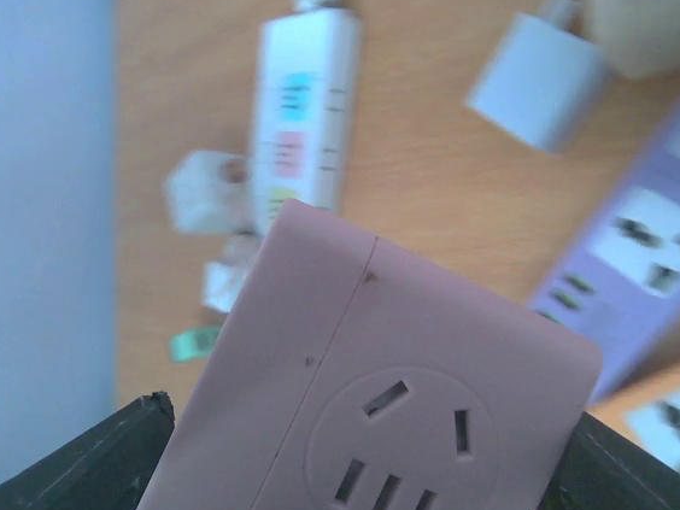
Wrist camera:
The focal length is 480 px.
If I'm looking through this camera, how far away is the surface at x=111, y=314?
740 millimetres.
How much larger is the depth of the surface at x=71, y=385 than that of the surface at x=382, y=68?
About 379 millimetres further away.
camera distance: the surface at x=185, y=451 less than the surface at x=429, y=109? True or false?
True
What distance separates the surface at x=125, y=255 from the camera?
651 millimetres or so.
